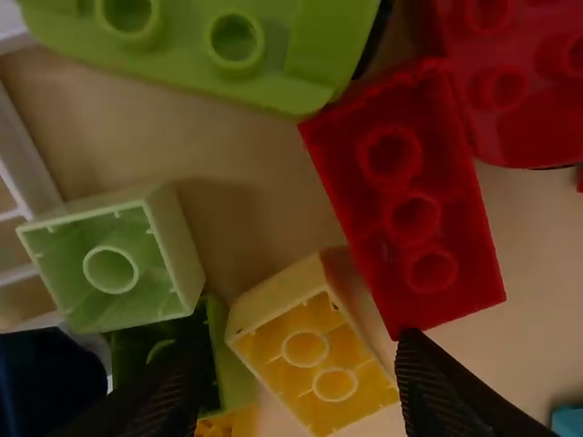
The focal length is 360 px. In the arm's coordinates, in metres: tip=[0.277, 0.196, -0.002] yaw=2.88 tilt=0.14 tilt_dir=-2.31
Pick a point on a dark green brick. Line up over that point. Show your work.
Dark green brick: at (232, 373)
Where the gripper would land: (299, 336)
Error right in the image ≈ -0.020 m
Error up in the image ≈ -0.017 m
Image right, in the arm's axes = (cos(yaw), sin(yaw)) = (cos(2.88), sin(2.88)) = (-0.966, 0.259)
Image up, in the arm's axes = (-sin(yaw), cos(yaw)) = (-0.259, -0.966)
Move = error right × image right + error up × image up = -0.020 × (-0.966, 0.259) + (-0.017) × (-0.259, -0.966) = (0.024, 0.011) m
New position = tip + move = (0.277, 0.196) + (0.024, 0.011) = (0.301, 0.207) m
Distance to move = √(0.024² + 0.011²) = 0.026 m
Lined up already (within 0.02 m)? 0.026 ≥ 0.02, so no
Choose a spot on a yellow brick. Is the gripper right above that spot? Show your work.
Yellow brick: at (319, 364)
Where the gripper would land: (299, 336)
Error right in the image ≈ 0.006 m
Error up in the image ≈ -0.010 m
Image right, in the arm's axes = (cos(yaw), sin(yaw)) = (cos(2.88), sin(2.88)) = (-0.966, 0.259)
Image up, in the arm's axes = (-sin(yaw), cos(yaw)) = (-0.259, -0.966)
Move = error right × image right + error up × image up = 0.006 × (-0.966, 0.259) + (-0.010) × (-0.259, -0.966) = (-0.003, 0.011) m
New position = tip + move = (0.277, 0.196) + (-0.003, 0.011) = (0.274, 0.207) m
Distance to move = √((-0.003)² + 0.011²) = 0.011 m
Lined up (within 0.02 m)? 0.011 < 0.02, so yes
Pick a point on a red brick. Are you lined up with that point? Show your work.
Red brick: at (420, 200)
Where the gripper would land: (299, 336)
Error right in the image ≈ 0.030 m
Error up in the image ≈ 0.039 m
Image right, in the arm's axes = (cos(yaw), sin(yaw)) = (cos(2.88), sin(2.88)) = (-0.966, 0.259)
Image up, in the arm's axes = (-sin(yaw), cos(yaw)) = (-0.259, -0.966)
Move = error right × image right + error up × image up = 0.030 × (-0.966, 0.259) + 0.039 × (-0.259, -0.966) = (-0.039, -0.030) m
New position = tip + move = (0.277, 0.196) + (-0.039, -0.030) = (0.238, 0.166) m
Distance to move = √((-0.039)² + (-0.030)²) = 0.049 m
Lined up (within 0.02 m)? 0.049 ≥ 0.02, so no
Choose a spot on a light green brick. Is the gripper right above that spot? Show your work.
Light green brick: at (115, 259)
Where the gripper would land: (299, 336)
Error right in the image ≈ -0.050 m
Error up in the image ≈ 0.023 m
Image right, in the arm's axes = (cos(yaw), sin(yaw)) = (cos(2.88), sin(2.88)) = (-0.966, 0.259)
Image up, in the arm's axes = (-sin(yaw), cos(yaw)) = (-0.259, -0.966)
Move = error right × image right + error up × image up = -0.050 × (-0.966, 0.259) + 0.023 × (-0.259, -0.966) = (0.042, -0.035) m
New position = tip + move = (0.277, 0.196) + (0.042, -0.035) = (0.319, 0.161) m
Distance to move = √(0.042² + (-0.035)²) = 0.055 m
Lined up (within 0.02 m)? 0.055 ≥ 0.02, so no
